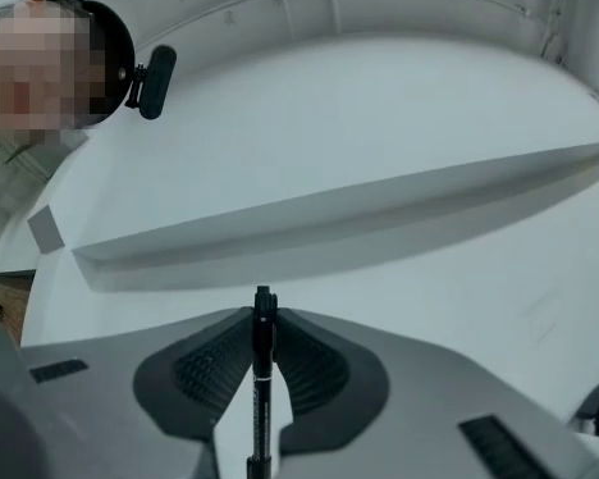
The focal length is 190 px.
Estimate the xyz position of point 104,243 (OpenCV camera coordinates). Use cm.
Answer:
(-69.5, 4.3, 49.0)

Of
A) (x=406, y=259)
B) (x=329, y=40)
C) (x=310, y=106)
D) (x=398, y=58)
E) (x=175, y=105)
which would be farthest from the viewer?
(x=329, y=40)

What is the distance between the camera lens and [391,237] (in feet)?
1.778

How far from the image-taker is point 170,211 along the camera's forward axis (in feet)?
1.564

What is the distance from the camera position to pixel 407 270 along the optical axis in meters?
0.500

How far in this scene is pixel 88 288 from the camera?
56.8 cm

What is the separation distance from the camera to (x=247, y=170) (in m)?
0.499

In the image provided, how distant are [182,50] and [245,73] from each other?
2.720ft

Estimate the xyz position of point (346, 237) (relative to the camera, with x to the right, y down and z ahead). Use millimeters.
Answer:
(133, -4, 557)

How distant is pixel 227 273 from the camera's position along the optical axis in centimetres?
55.0

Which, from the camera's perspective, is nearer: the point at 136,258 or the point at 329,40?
the point at 136,258

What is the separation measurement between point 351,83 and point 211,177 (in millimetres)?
681

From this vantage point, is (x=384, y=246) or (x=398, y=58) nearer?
(x=384, y=246)

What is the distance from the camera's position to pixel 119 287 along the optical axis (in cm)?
56.5

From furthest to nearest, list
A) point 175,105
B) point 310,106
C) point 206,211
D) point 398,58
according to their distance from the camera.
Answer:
1. point 175,105
2. point 398,58
3. point 310,106
4. point 206,211

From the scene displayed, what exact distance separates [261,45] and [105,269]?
192.4cm

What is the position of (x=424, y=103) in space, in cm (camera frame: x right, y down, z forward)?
(46.6, -45.7, 54.6)

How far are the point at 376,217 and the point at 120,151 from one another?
1332mm

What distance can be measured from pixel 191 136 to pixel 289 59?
32.87 inches

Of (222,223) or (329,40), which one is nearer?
(222,223)

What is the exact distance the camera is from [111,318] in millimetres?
517

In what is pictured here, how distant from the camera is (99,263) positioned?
0.620 metres

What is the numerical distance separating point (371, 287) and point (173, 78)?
2126mm
